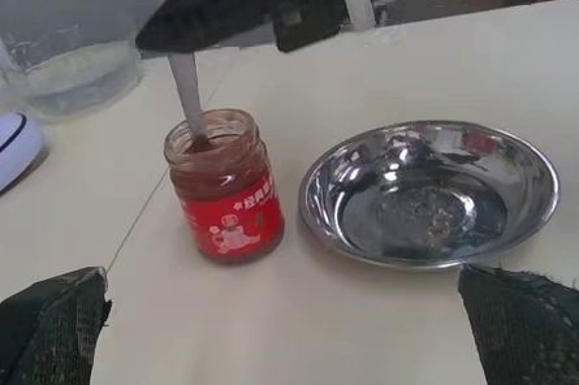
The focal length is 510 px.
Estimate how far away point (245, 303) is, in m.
0.295
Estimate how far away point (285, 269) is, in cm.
30.8
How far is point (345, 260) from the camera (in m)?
0.301
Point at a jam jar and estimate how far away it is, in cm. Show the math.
Pixel: (220, 168)
Edges: (201, 118), (254, 258)
Size in pixels = √((254 − 201)² + (258 − 118)²) = 150 px
Physical size ≈ 8.9 cm
Depth = focal length × physical size / size in pixels = 510 × 8.9 / 150 = 30.3 cm
